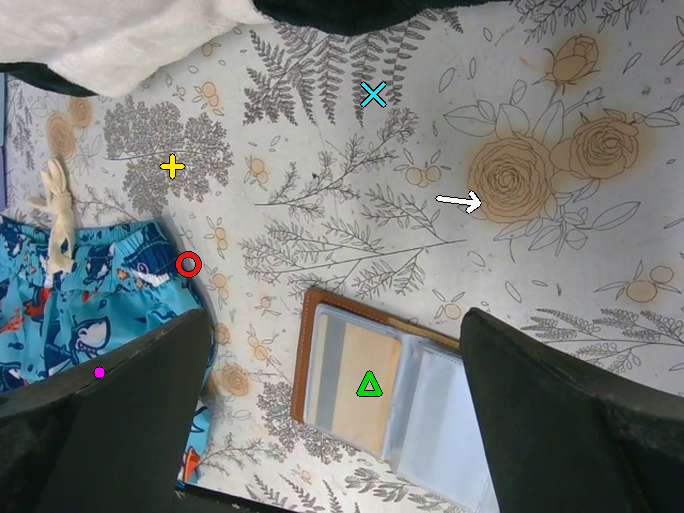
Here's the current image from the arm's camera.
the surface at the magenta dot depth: 9.0 cm.
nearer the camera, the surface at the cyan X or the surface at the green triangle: The surface at the cyan X.
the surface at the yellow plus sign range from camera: 33.3 cm.
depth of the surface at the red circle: 35.2 cm.
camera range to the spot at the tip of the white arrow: 23.5 cm.
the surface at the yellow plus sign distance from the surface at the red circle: 7.4 cm.
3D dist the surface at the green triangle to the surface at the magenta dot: 21.2 cm.
